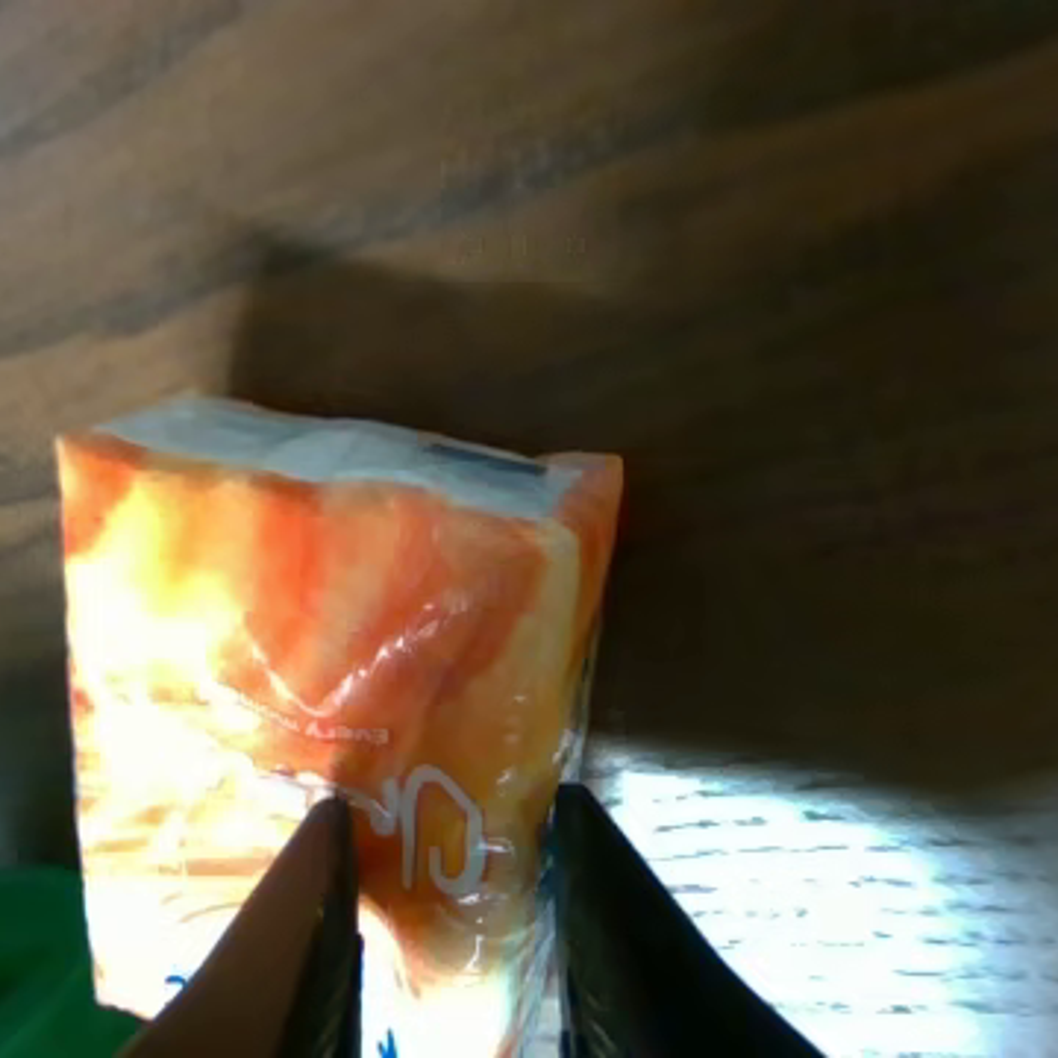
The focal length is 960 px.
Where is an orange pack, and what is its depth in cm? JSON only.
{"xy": [333, 571], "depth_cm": 8.3}
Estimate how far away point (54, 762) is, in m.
0.148
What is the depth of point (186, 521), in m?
0.088
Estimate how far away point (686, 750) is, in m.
0.104
